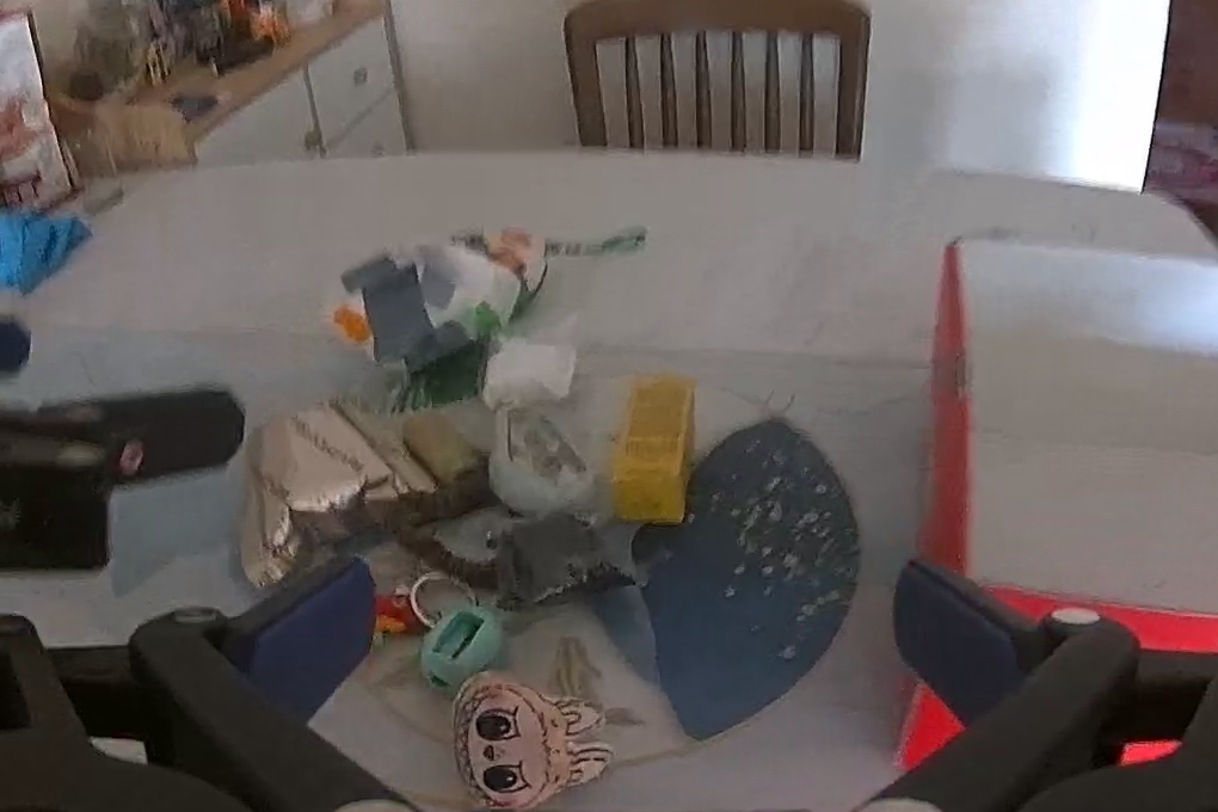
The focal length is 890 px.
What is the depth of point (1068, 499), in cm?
39.0
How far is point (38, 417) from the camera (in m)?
0.13
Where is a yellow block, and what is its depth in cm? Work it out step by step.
Position in the image: (654, 449)
Edge pixels: (612, 442), (693, 454)
Apparent size = √((693 − 612)² + (454 − 442)²) = 82 px
Actual size ≈ 3.8 cm
Distance from the camera = focal length × actual size ÷ apparent size = 890 × 3.8 ÷ 82 = 41.2 cm
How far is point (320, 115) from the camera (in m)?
1.18
